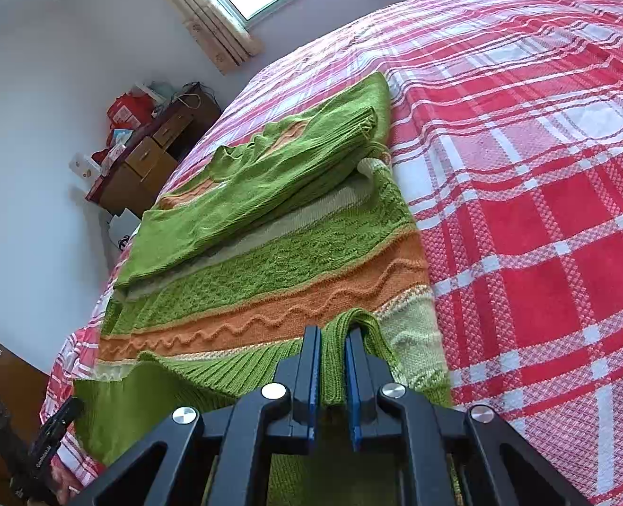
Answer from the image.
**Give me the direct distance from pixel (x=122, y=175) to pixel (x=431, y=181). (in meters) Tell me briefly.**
Estimated: 1.772 m.

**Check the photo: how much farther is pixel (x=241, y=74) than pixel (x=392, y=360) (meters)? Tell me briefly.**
by 1.817 m

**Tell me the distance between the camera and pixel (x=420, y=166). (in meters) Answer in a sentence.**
I'd say 0.172 m.

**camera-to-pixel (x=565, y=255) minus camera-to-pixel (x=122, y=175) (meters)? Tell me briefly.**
Something like -1.322 m.

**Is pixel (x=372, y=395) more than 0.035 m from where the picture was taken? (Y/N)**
Y

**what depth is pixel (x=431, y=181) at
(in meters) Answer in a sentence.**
I'd estimate 0.156 m.

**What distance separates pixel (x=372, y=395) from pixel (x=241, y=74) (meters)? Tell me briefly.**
Around 2.406 m, point to point.

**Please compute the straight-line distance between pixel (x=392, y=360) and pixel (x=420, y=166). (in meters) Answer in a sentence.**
My estimate is 0.124 m.

